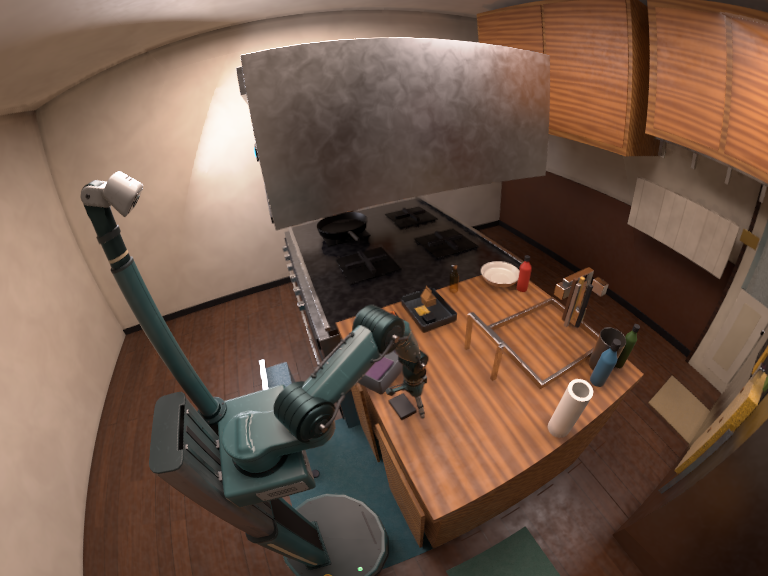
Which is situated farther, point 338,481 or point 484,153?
point 338,481

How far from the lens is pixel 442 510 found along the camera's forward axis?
76.5cm

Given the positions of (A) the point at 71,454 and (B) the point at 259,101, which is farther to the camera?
(A) the point at 71,454

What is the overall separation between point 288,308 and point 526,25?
3.462 meters

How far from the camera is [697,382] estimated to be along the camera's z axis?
172.7 centimetres

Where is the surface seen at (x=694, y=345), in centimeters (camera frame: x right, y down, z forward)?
(278.2, 51.5, 187.6)

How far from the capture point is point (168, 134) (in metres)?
2.248

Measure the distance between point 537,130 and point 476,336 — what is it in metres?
1.050

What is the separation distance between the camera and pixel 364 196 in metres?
1.198

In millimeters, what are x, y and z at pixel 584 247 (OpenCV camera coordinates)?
(2173, -439, 2988)

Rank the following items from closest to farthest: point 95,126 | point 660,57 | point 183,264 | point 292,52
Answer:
point 292,52, point 660,57, point 95,126, point 183,264

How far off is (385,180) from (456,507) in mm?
1159

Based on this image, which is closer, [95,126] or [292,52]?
[292,52]

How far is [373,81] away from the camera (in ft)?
3.186

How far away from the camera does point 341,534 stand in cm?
120.8

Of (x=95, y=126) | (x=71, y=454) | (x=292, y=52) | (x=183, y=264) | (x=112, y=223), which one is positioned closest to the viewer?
(x=112, y=223)

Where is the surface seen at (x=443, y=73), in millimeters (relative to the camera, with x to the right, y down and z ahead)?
(230, -831, 1035)

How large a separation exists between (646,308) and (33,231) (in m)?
5.689

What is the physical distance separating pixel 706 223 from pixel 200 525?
3.943 m

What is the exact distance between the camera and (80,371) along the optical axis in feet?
6.278

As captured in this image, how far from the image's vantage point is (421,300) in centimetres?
157.1

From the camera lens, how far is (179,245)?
2.822m

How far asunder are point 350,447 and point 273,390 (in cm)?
132.5
